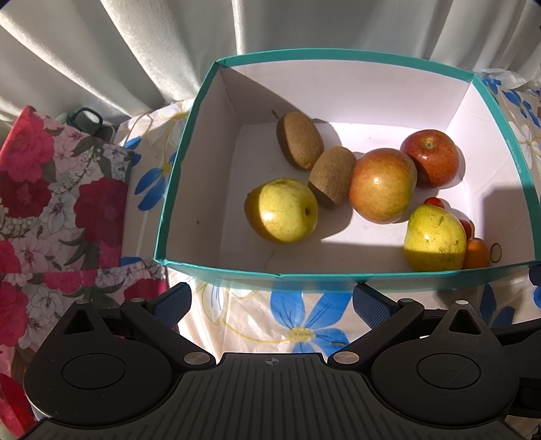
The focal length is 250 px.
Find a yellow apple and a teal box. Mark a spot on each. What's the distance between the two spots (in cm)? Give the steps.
Yellow apple: at (282, 211), depth ≈ 20.1 cm
Teal box: at (189, 162), depth ≈ 19.0 cm
Gap across the image ≈ 8.3 cm
Depth gap = 20.1 - 19.0 = 1.1 cm
Total distance = √(gap across the image² + depth gap²) = √(8.3² + 1.1²) = 8.4 cm
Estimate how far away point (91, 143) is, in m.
0.267
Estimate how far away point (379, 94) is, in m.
0.237
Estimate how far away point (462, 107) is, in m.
0.212
